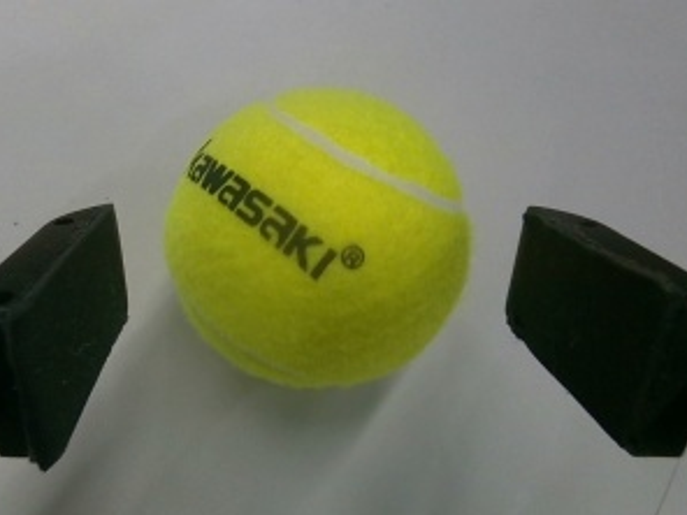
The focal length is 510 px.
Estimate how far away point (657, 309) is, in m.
0.070
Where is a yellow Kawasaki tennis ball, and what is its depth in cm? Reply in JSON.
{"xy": [316, 226], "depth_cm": 8.6}
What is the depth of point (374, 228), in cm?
8.7
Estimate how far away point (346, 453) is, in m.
0.133
